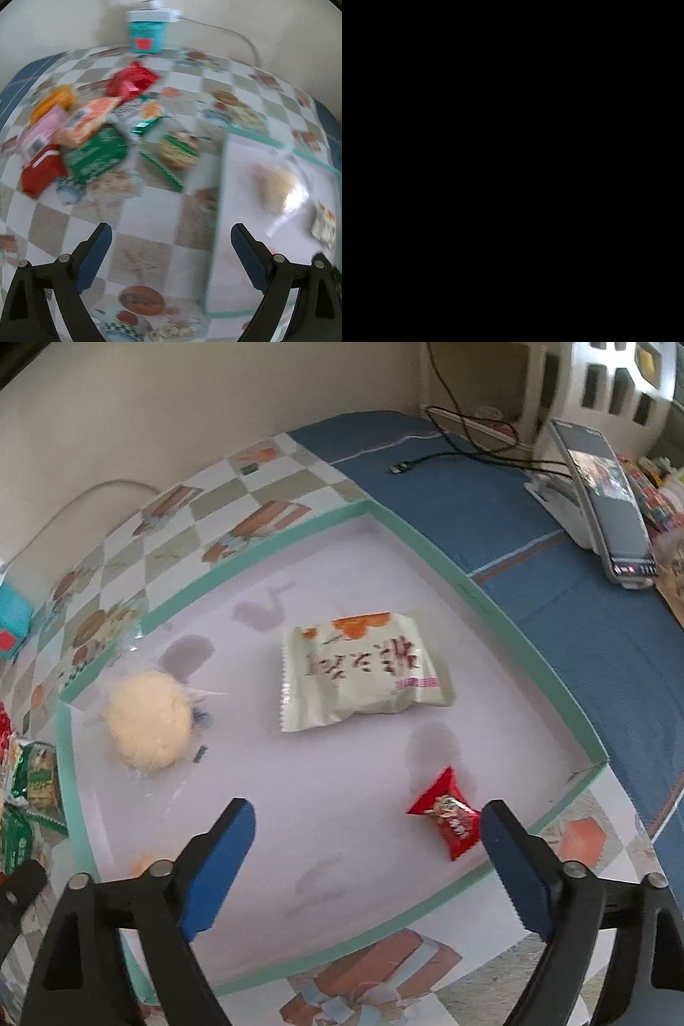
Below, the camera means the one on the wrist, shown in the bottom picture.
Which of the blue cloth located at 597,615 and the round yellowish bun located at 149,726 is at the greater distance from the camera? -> blue cloth
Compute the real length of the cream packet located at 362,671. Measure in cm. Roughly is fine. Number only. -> 8
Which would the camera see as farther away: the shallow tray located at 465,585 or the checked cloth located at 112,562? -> checked cloth
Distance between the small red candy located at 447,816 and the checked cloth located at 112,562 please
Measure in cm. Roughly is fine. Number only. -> 42
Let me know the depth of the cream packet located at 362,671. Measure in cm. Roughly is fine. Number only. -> 16
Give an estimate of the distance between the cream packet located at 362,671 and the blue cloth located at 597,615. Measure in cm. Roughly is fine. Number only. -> 18
